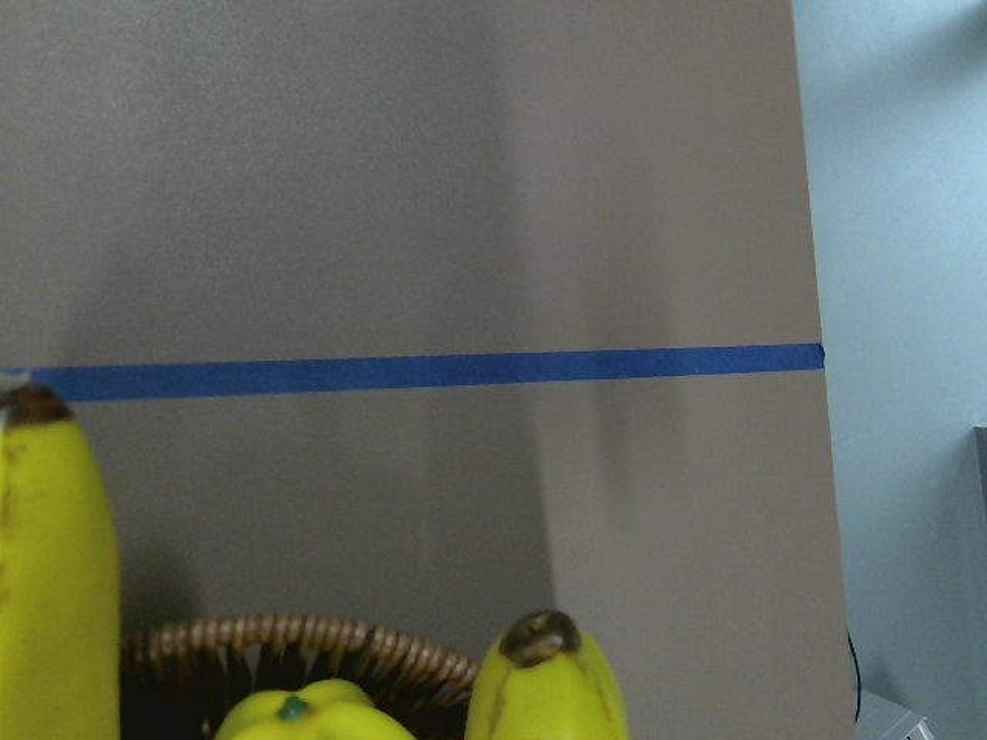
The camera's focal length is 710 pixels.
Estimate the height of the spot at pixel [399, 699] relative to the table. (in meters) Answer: 0.035 m
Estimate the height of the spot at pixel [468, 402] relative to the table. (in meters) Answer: 0.000 m
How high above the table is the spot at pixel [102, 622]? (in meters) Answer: 0.074 m
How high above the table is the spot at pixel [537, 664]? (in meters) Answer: 0.098 m
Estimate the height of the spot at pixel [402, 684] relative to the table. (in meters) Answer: 0.039 m
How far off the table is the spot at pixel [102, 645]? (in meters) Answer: 0.073 m
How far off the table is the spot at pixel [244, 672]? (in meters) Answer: 0.035 m
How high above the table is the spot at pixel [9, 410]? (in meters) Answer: 0.084 m
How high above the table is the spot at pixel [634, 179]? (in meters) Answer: 0.000 m
